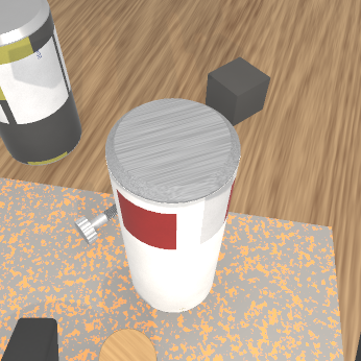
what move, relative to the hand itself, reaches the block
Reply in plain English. To land the fingertips on the block, translate the gripper 6.3 cm to the right, 4.5 cm up and 22.7 cm forward.
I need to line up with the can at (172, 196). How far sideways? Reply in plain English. The side-to-side move that centers the gripper on the can at (172, 196) is 0.5 cm to the left.
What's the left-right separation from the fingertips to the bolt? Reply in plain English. The TCP must translate sideways to align with the bolt, by 4.5 cm to the left.
